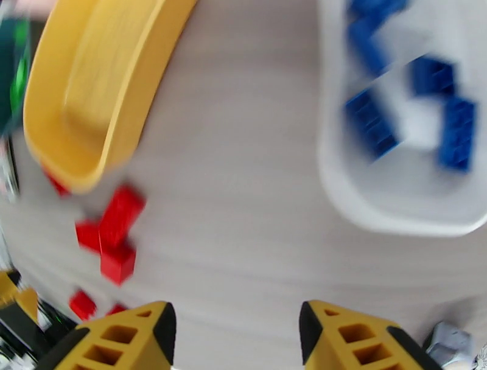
Would someone who claims the blue lego located at (433, 75) lies left of the image centre be mistaken?
[a] yes
[b] no
=> [a]
For a grab at the centre of this view, which way should the robot correct to get the blue lego located at (433, 75), right or left?
[a] left
[b] right
=> [b]
For someone looking through this camera's viewfinder, is the yellow tray located at (103, 53) on their right or left?
[a] right
[b] left
=> [b]
Which way should the yellow tray located at (103, 53) be pushed to move it toward the nearest side edge of the photo, left or right?
[a] right
[b] left
=> [b]
From the camera's view, which side of the blue plastic brick located at (374, 129), right or left, is farther from the gripper?
[a] left
[b] right
=> [b]
